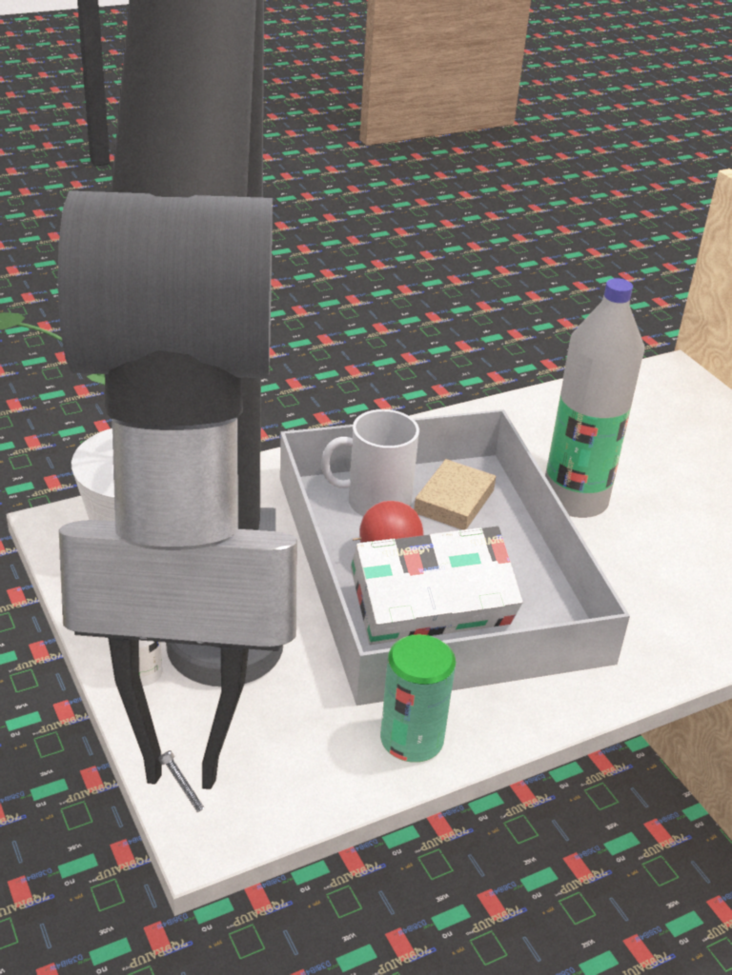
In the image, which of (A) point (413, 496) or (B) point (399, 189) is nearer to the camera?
(A) point (413, 496)

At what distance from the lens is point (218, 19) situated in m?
0.699

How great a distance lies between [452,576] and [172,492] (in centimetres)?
73.9

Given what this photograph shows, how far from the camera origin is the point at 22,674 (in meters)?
2.316

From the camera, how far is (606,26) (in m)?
5.682

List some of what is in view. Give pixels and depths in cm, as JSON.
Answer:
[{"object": "bolt", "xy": [181, 780], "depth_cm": 74.3}, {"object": "box", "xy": [455, 494], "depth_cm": 155.4}]

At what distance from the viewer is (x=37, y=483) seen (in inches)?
109.19

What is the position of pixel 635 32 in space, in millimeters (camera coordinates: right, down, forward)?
(1226, -2072, 5628)

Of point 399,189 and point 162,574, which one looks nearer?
point 162,574

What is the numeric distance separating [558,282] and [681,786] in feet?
6.134

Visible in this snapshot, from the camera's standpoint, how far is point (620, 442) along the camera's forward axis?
152.3cm

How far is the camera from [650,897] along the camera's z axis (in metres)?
2.013

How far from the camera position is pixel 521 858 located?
6.753 ft

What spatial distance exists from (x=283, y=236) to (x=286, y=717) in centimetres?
272.4

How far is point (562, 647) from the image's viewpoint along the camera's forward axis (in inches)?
52.42

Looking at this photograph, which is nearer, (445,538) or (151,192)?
(151,192)

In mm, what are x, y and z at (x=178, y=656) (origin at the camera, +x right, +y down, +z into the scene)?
(-198, 179, 1305)

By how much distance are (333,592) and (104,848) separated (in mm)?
912
